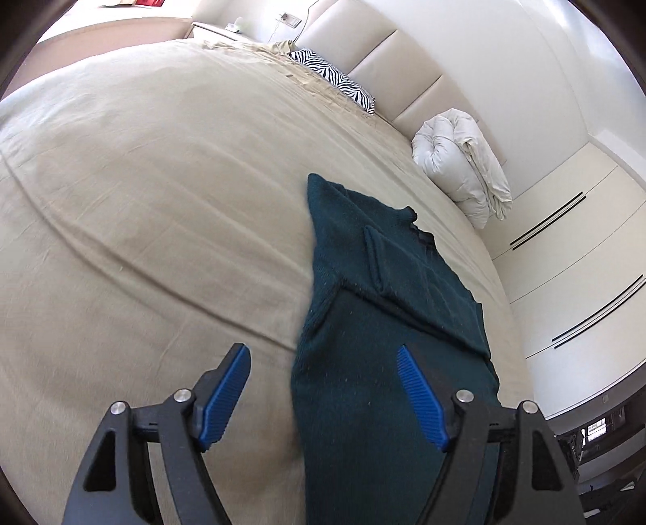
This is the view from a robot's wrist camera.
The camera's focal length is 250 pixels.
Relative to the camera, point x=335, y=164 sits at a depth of 371 millimeters.
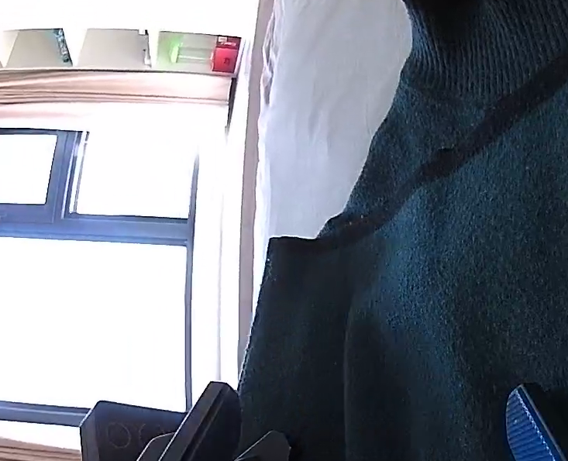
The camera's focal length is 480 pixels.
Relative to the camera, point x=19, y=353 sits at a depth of 2106 millimeters.
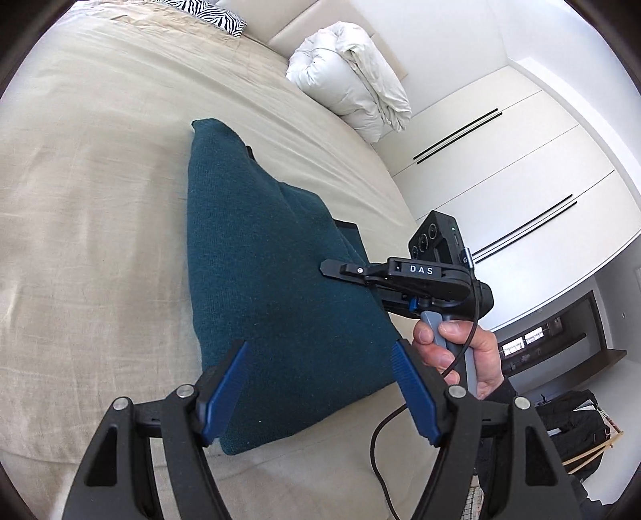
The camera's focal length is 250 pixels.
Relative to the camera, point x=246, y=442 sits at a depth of 130 millimeters.
